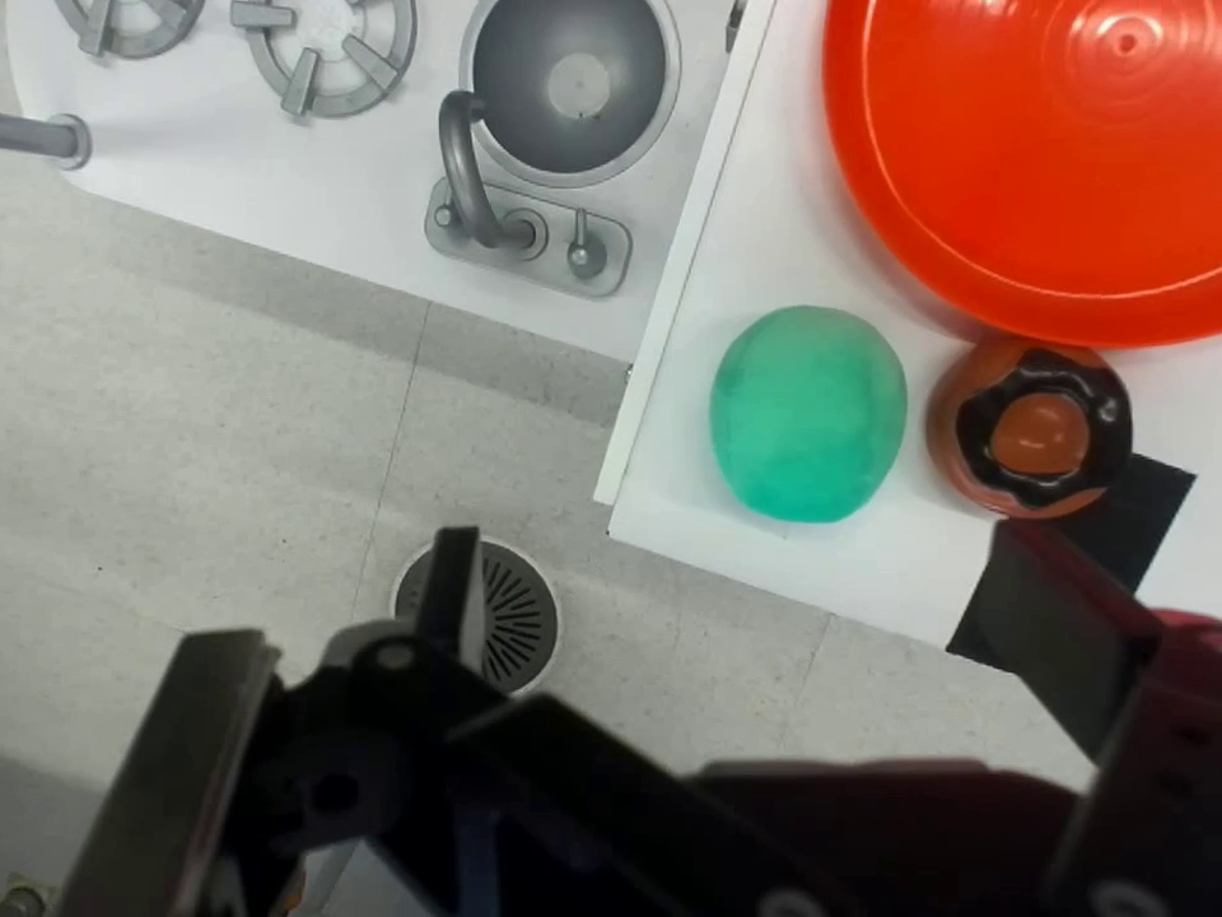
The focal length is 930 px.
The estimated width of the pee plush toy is 60 mm.
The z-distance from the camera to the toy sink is 714 mm.
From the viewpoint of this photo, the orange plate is 293 mm away.
